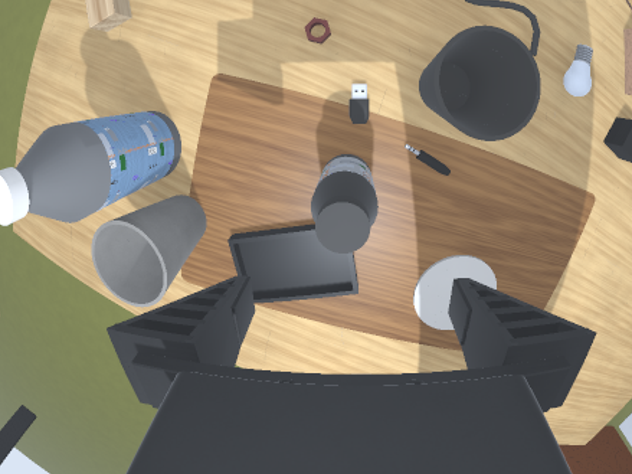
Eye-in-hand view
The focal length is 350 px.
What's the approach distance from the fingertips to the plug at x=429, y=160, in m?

around 0.164 m

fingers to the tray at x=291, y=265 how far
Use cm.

around 19.3 cm

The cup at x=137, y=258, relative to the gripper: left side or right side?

left

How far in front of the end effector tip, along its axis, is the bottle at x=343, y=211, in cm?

around 5.3 cm

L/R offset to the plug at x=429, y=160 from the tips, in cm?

right: 6.5 cm

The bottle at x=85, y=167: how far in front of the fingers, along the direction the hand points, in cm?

around 4.3 cm

